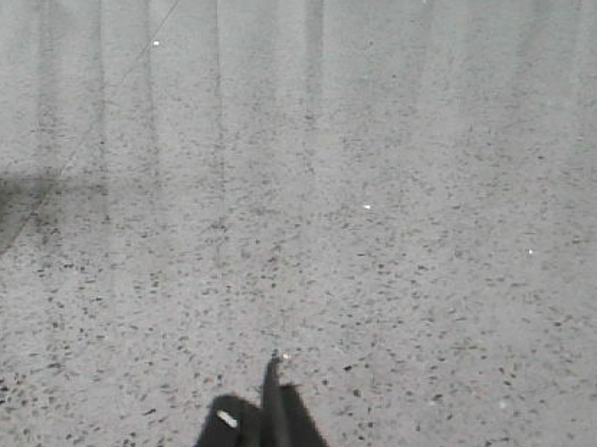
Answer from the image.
Checking the spot at (386, 151) against the spot at (570, 256), the one with less depth is the spot at (570, 256).
The range from the camera to the spot at (563, 141) is 38.2 cm.
The segment joining the spot at (361, 446) and the spot at (282, 296) has a length of 7.4 cm.
